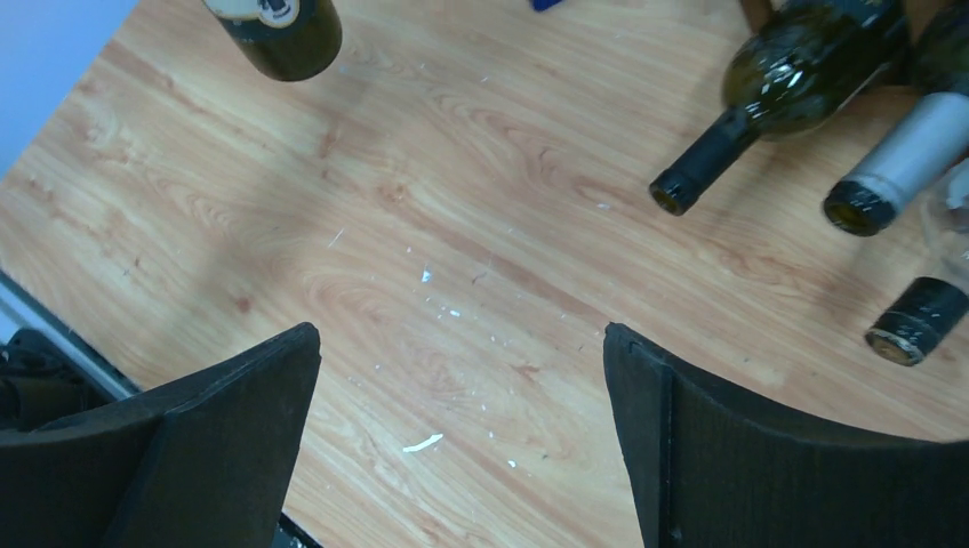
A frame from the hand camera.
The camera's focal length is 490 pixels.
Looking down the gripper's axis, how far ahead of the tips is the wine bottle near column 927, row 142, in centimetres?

10.8 cm.

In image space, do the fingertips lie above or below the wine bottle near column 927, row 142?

Below.

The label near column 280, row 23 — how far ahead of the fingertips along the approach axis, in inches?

9.3 in.

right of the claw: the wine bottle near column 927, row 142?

Yes.

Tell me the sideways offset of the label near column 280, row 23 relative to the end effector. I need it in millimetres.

Left 120 mm.

